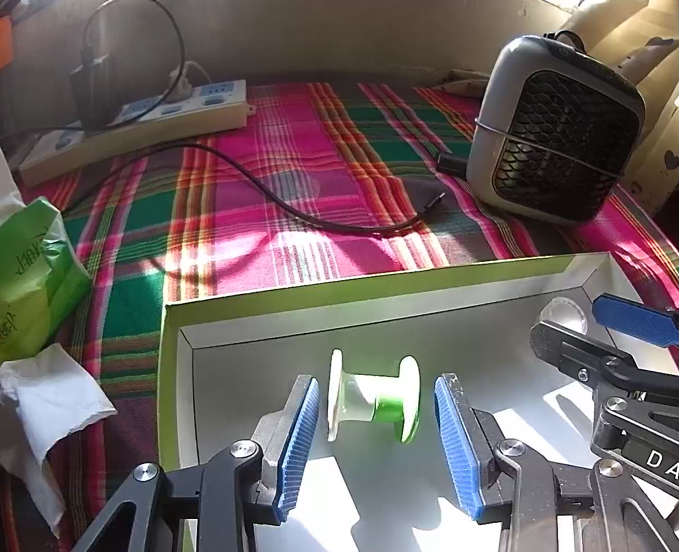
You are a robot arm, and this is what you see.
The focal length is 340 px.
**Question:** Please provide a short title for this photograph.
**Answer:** Gripper Reaching for a Spool-Shaped Object

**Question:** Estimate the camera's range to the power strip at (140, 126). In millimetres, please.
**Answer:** 246

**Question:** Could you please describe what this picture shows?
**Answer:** A gripper with blue-padded jaws is positioned around a white and green spool-shaped object in a shallow box, on a table with a colourful plaid cloth, a power strip, a black cable and a grey appliance with a mesh front.

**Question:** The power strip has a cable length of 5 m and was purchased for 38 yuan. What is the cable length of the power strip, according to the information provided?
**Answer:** The cable length of the power strip is 5 m.

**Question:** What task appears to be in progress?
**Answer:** Grasping a small spool-shaped object

